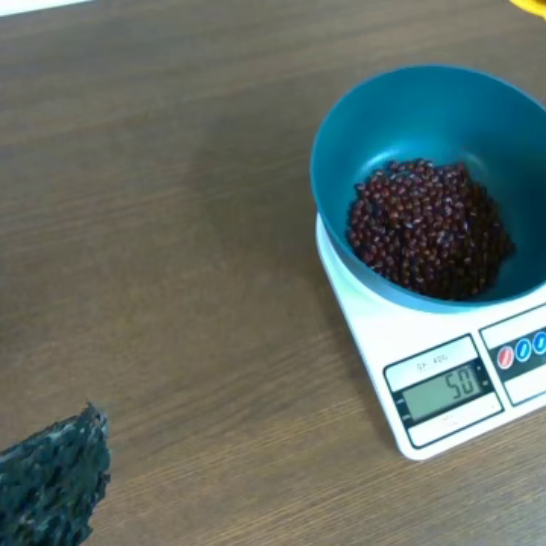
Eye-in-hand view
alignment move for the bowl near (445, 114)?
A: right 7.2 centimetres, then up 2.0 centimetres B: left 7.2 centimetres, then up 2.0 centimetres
A: right 7.2 centimetres, then up 2.0 centimetres
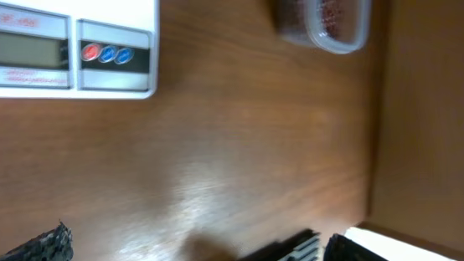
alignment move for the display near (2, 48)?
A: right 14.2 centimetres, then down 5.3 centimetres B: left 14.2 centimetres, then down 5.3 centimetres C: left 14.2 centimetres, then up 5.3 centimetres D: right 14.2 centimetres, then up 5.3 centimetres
C: left 14.2 centimetres, then up 5.3 centimetres
